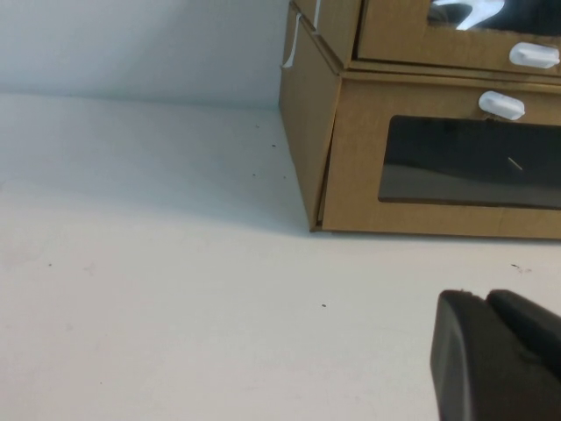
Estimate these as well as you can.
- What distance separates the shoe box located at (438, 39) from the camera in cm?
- about 36.9 cm
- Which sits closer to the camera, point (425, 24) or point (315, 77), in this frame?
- point (425, 24)
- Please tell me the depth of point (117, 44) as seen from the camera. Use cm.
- about 65.4 cm
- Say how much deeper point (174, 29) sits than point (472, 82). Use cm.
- about 26.4 cm
